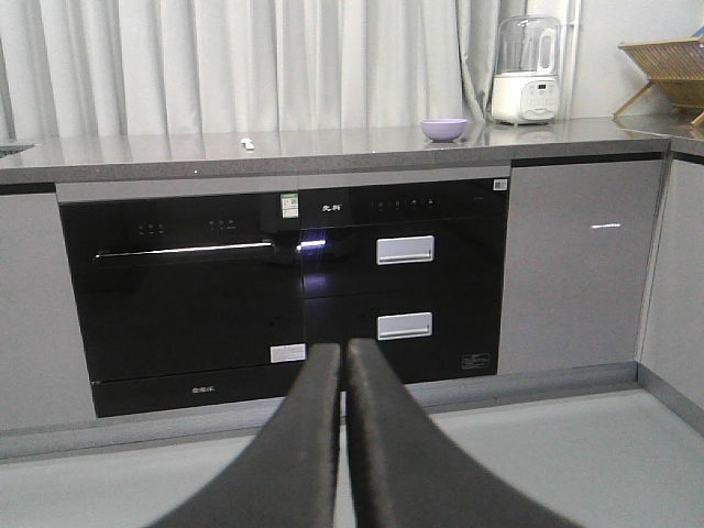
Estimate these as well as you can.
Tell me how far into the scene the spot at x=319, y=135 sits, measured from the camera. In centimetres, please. 178.8cm.
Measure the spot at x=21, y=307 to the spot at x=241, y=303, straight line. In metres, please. 0.537m.
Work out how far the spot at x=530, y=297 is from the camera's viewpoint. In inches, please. 63.9in.
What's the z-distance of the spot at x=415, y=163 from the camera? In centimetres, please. 143.0cm.
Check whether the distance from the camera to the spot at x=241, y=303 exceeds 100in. No.
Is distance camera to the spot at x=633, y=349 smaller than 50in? No.
